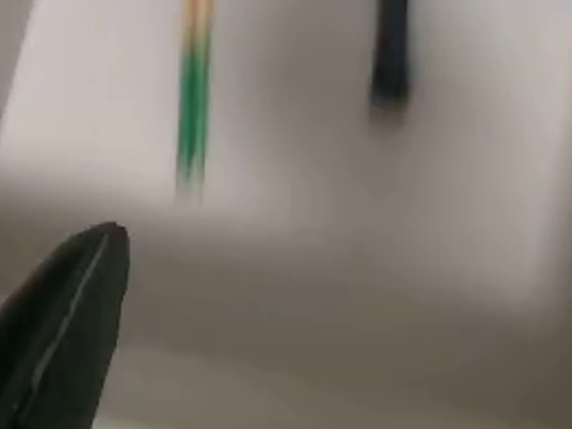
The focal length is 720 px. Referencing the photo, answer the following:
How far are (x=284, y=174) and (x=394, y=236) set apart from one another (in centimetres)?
7.0

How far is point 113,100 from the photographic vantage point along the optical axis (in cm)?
42.0

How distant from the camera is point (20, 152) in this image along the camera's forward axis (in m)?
0.419

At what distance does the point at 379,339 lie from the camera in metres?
0.387

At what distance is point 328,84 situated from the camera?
0.411 meters

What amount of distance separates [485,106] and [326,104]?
8.9cm

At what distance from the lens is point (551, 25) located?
1.321ft

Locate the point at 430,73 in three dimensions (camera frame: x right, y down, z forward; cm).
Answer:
(8.2, -7.9, 40.6)

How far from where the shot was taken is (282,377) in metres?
0.388

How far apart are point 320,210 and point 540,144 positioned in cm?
12.8

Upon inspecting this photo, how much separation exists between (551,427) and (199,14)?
0.987ft

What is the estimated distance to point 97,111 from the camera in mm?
420

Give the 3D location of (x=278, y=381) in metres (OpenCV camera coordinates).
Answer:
(-0.004, 0.091, 0.387)

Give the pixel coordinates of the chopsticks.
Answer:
[192,25]

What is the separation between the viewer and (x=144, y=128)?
417mm
